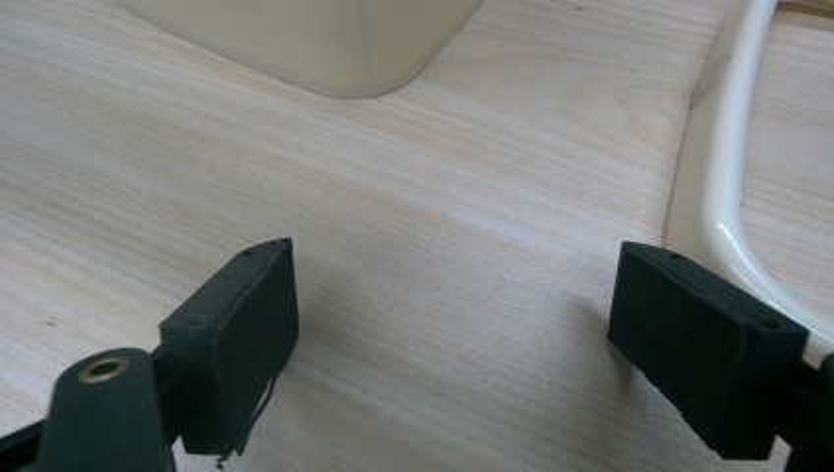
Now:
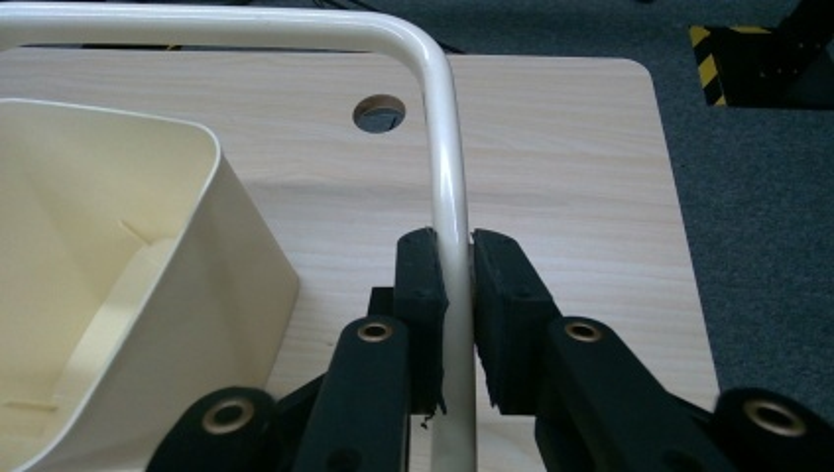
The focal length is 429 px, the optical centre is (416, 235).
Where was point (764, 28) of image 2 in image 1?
out of view
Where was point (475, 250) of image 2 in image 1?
on the gripper
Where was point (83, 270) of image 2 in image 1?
out of view
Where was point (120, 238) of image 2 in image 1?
out of view
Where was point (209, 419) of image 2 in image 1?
on the gripper
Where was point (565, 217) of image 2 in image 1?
out of view
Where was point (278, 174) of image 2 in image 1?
out of view
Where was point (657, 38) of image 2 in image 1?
out of view
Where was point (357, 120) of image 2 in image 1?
out of view
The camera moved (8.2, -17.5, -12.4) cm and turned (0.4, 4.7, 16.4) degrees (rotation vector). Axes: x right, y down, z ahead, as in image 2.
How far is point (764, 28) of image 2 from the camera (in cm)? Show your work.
In image 1: out of view, so can't triangulate
Depth: about 134.3 cm
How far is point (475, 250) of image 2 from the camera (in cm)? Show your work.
In image 1: it moves with the camera, so can't triangulate
Depth: about 10.1 cm
